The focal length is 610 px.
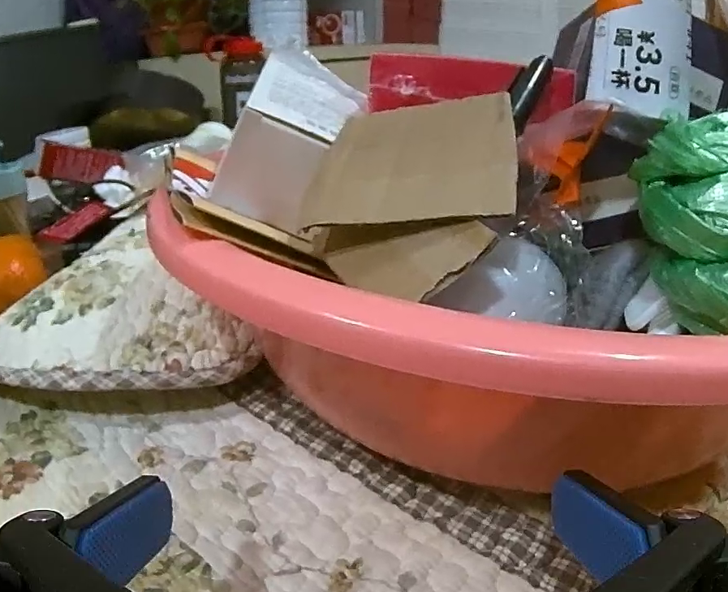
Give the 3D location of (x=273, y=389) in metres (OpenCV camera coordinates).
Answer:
(-0.045, 0.046, 0.296)

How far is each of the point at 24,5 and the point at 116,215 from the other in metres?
1.293

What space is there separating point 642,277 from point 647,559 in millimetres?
142

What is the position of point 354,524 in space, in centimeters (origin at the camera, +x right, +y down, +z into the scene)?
(-0.4, 8.5, 21.4)

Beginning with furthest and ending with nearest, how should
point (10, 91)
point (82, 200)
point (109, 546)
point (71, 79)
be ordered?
1. point (71, 79)
2. point (10, 91)
3. point (82, 200)
4. point (109, 546)

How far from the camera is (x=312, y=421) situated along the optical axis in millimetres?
272

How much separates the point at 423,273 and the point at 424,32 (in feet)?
4.958

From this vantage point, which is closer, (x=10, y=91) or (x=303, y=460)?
(x=303, y=460)

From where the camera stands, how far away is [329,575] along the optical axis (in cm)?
19.2

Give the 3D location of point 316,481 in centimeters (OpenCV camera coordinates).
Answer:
(-1.9, 7.5, 23.6)

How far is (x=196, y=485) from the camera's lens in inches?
9.17

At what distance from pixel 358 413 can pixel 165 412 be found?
12.1cm

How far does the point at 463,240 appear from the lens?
0.561 ft

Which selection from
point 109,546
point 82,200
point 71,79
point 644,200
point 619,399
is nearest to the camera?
point 109,546

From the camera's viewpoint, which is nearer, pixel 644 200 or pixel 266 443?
pixel 644 200

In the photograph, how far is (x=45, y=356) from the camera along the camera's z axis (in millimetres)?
263

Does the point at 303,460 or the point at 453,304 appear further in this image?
the point at 303,460

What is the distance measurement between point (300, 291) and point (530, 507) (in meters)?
0.131

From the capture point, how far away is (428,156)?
0.650 feet

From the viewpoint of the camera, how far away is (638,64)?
0.595 feet

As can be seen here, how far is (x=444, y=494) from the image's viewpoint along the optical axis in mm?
226

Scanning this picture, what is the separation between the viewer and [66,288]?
0.994ft

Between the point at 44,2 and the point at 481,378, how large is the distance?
168.3 centimetres
